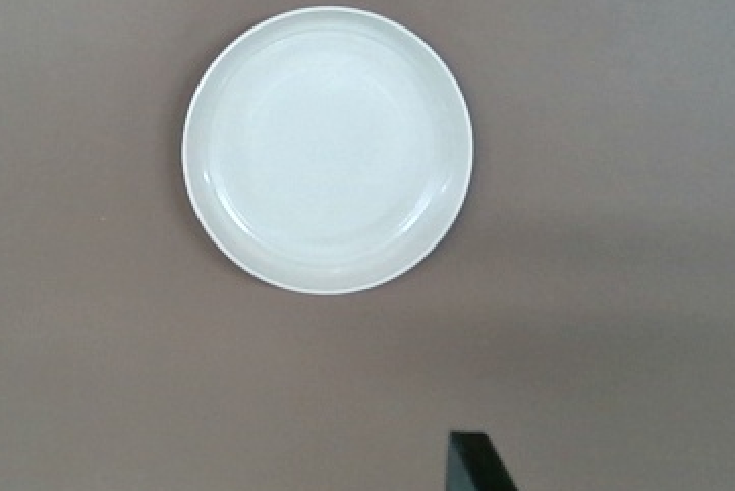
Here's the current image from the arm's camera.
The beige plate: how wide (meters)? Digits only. 0.199
